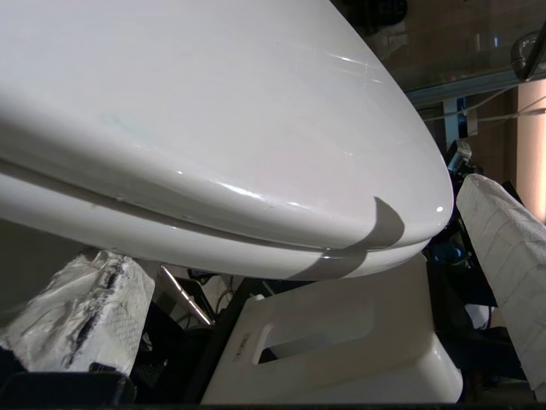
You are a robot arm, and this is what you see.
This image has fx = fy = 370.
the surface at x=393, y=391 distance from viewpoint - 27.2 centimetres
front-most of the surface at x=500, y=340, the surface at x=247, y=382 - The surface at x=500, y=340
the surface at x=321, y=388 depth (from camera) - 29.5 centimetres
the surface at x=392, y=298 vs the surface at x=458, y=376 farther - The surface at x=392, y=298
